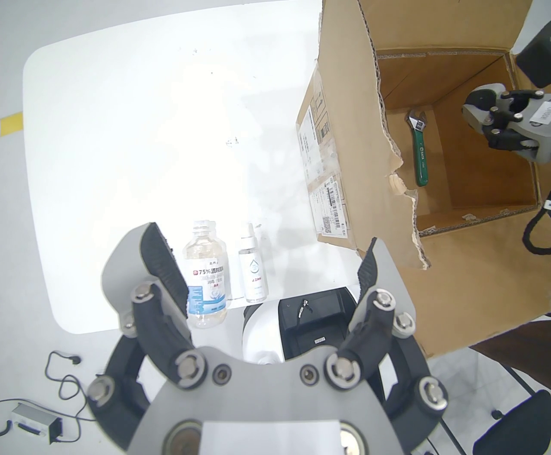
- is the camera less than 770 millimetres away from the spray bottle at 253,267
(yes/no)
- yes
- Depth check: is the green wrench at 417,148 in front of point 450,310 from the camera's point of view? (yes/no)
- no
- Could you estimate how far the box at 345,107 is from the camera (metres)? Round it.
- 0.17 metres
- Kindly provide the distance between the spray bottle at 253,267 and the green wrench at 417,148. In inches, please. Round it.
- 16 inches
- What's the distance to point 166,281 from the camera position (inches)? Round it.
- 4 inches
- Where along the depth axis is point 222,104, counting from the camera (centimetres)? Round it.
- 39 centimetres
